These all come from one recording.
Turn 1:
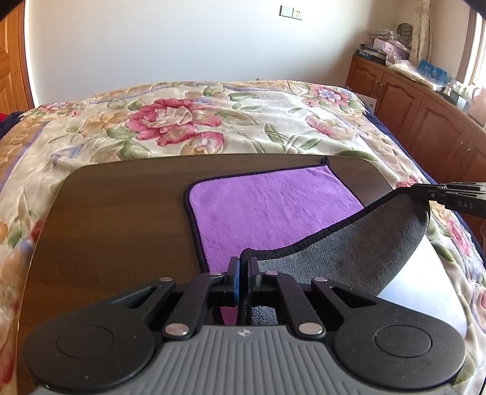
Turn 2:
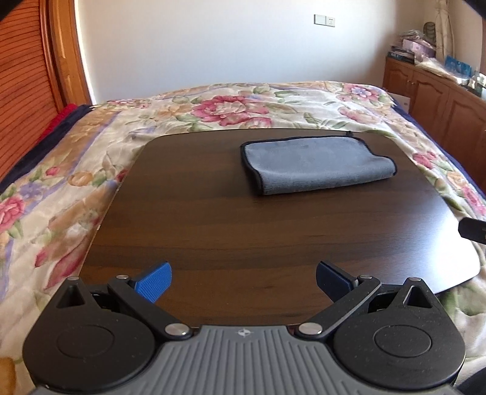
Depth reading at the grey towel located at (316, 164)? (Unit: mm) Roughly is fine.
383 mm
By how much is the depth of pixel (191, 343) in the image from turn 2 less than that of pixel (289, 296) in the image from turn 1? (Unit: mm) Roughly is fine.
27 mm
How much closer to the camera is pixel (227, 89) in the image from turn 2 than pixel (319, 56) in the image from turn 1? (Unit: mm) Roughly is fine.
455 mm
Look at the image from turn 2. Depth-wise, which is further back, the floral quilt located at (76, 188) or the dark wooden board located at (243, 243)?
the floral quilt
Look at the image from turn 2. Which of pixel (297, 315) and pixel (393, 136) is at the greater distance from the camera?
pixel (393, 136)
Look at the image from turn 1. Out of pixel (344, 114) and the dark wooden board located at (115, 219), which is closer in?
the dark wooden board located at (115, 219)
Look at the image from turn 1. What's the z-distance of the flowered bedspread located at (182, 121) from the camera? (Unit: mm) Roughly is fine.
506 mm
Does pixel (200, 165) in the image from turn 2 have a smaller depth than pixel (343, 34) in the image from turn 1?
yes
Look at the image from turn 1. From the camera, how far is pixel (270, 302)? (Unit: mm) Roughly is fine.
99 mm
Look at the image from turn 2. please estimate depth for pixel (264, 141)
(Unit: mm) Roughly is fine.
450 mm
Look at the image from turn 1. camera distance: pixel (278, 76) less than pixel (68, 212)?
no
